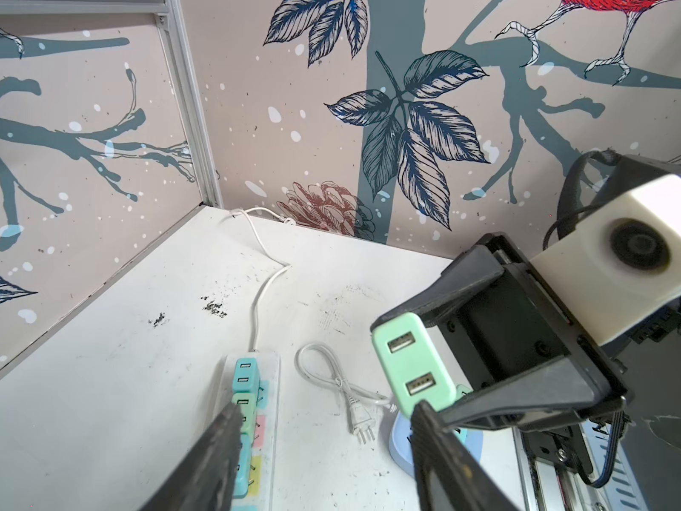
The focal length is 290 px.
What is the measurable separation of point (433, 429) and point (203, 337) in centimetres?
46.8

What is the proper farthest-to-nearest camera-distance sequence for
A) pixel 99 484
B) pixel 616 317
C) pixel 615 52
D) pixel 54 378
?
pixel 615 52 > pixel 54 378 > pixel 99 484 > pixel 616 317

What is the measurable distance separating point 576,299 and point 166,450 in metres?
0.438

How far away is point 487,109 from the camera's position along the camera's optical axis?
0.512 metres

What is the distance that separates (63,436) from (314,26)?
2.235 feet

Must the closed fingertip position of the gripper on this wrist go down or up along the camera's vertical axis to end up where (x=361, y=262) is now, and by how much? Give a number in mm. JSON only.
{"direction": "up", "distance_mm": 36}

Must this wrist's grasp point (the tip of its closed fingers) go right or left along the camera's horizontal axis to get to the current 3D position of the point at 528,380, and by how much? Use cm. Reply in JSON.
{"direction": "right", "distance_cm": 9.2}

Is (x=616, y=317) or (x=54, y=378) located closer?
(x=616, y=317)

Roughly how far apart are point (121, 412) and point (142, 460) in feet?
0.244

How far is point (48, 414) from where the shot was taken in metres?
0.363

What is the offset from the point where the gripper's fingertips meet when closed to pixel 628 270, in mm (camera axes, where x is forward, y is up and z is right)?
(25, 44, 119)

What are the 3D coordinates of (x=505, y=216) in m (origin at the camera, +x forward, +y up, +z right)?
(0.627, 0.078, 0.348)

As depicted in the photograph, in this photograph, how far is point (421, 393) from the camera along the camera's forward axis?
4.97 inches

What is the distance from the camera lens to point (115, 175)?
0.545 m

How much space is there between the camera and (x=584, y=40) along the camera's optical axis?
432mm

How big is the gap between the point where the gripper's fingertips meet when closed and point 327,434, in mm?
328

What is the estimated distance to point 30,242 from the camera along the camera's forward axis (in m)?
0.434

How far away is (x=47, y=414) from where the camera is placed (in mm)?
364

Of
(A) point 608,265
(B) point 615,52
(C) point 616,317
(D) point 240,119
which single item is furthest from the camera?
(D) point 240,119

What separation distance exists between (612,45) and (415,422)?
0.600 meters

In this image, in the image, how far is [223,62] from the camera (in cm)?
58.6

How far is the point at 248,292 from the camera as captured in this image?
54.5 centimetres

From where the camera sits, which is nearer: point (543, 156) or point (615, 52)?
point (615, 52)

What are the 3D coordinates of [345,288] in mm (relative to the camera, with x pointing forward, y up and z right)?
(567, -61, 8)

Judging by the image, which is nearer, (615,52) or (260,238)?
(615,52)

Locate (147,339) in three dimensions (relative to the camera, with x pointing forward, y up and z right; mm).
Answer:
(456, -128, -316)

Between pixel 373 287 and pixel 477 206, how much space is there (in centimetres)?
28.0
